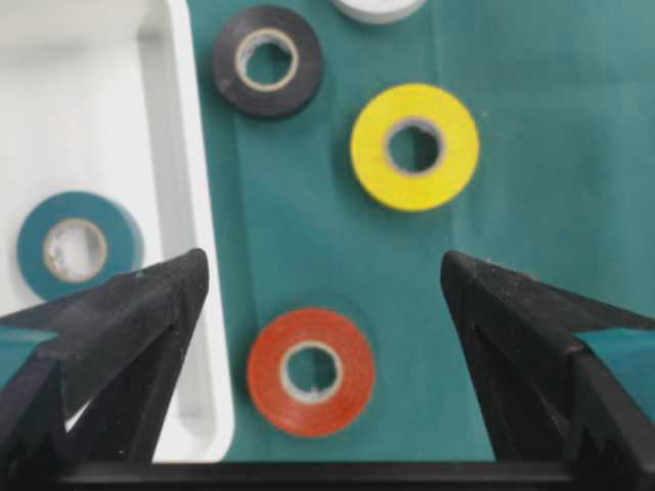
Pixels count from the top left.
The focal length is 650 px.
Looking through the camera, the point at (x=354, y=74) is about 410 mm away.
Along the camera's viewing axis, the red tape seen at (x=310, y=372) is 402 mm out.
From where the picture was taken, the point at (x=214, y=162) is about 412 mm away.
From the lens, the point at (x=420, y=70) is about 408 mm away.
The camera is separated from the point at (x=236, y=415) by 404 mm.
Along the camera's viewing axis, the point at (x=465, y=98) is 406 mm out.
